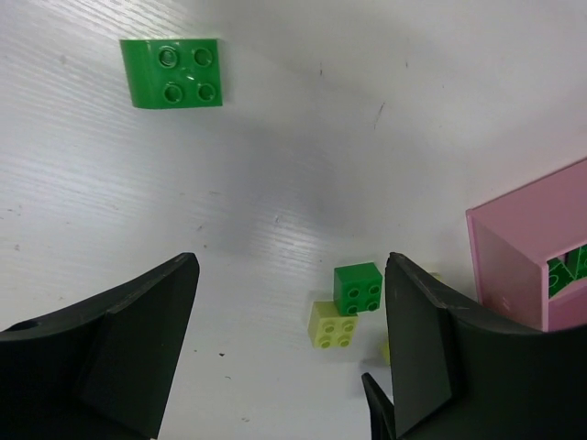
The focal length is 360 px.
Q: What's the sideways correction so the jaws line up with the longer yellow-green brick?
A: From here, 3.5 cm right.
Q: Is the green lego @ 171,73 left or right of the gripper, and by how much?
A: Should be 5.3 cm left.
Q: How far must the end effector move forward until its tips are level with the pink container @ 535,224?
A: Estimated 7.1 cm.
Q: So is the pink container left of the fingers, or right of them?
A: Right for the pink container.
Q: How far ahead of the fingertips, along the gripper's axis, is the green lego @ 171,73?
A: Around 8.1 cm to go.
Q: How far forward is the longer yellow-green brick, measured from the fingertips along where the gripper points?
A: The longer yellow-green brick is 3.0 cm ahead.
